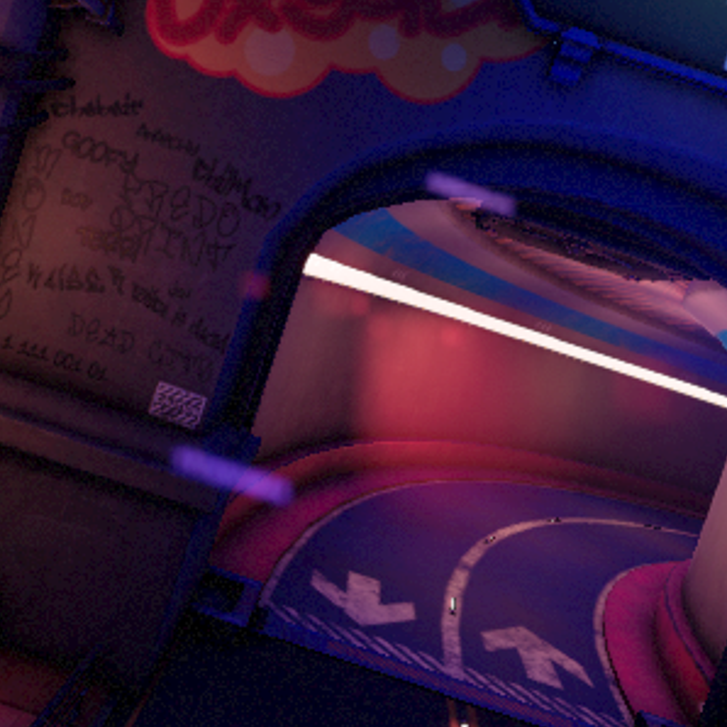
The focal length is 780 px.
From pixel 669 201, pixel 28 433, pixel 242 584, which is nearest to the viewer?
pixel 28 433

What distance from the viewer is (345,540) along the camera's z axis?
2590 cm

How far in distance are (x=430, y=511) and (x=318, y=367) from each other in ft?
28.3

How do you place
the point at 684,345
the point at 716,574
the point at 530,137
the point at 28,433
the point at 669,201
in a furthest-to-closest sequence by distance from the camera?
the point at 684,345, the point at 716,574, the point at 669,201, the point at 530,137, the point at 28,433

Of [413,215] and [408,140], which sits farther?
[413,215]

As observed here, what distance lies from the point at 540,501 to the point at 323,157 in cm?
3236

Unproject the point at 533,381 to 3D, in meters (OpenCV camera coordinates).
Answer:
(10.23, 0.93, 47.16)

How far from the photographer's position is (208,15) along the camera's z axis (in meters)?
13.2

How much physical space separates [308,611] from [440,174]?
11.2m

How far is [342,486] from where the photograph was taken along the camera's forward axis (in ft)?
104

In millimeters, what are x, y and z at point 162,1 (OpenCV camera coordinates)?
(-3506, -6348, 13234)

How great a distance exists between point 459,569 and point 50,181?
18.8 metres

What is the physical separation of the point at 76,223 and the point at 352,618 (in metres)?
12.1

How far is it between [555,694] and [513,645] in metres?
2.25

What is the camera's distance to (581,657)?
22903 millimetres

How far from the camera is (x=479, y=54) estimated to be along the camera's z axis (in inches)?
520

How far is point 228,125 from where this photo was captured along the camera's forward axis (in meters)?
13.4

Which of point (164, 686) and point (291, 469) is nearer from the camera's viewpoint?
point (164, 686)

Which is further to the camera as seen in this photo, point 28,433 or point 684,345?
point 684,345

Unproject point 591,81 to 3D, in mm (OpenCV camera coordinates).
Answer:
(3952, -4918, 13203)

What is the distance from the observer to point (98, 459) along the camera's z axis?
13.4m

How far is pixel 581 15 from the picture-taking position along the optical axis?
12.5 m

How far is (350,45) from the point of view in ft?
43.4
